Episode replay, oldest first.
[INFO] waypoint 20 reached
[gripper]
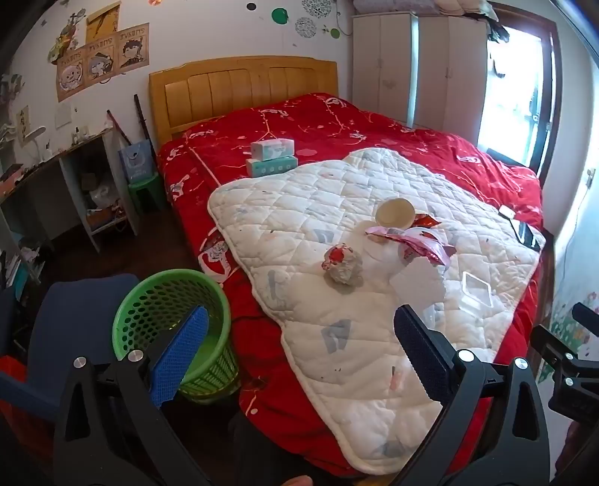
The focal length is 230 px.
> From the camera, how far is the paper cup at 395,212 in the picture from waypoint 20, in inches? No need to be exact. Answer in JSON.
{"value_in": 16}
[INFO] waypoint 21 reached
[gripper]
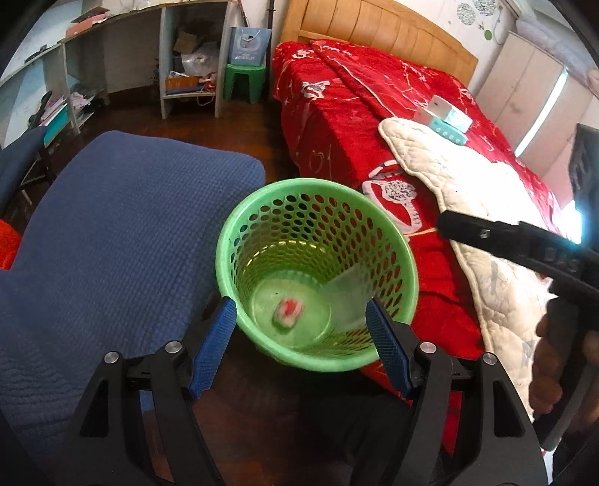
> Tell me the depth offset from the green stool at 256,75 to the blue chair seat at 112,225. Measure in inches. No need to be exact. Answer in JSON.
{"value_in": -37}
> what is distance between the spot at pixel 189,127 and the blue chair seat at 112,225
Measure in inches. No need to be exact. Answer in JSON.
{"value_in": 44}
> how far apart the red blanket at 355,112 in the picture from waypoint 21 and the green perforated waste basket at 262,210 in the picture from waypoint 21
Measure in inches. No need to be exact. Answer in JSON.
{"value_in": 17}
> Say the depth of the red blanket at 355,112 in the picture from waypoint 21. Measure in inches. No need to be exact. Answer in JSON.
{"value_in": 21}
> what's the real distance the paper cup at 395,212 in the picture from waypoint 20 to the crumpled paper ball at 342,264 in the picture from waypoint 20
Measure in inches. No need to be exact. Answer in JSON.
{"value_in": 7}
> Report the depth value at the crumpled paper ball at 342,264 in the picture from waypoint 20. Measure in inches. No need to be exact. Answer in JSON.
{"value_in": 12}
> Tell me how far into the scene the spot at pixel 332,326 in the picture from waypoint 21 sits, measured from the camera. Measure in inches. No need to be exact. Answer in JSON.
{"value_in": 18}
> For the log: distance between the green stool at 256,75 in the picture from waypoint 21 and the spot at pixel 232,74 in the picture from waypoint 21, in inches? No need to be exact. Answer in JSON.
{"value_in": 6}
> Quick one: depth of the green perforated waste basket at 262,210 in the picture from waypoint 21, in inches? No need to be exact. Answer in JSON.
{"value_in": 13}
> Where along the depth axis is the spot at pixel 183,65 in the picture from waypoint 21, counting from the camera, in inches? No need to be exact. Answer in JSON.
{"value_in": 36}
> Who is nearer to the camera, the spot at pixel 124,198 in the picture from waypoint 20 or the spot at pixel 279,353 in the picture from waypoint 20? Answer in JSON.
{"value": "spot at pixel 279,353 in the picture from waypoint 20"}
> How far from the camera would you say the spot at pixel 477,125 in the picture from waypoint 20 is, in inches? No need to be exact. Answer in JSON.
{"value_in": 52}
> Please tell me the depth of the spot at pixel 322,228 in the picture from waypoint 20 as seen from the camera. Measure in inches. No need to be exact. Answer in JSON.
{"value_in": 17}
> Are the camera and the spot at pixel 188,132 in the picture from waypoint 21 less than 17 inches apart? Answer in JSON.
{"value": false}
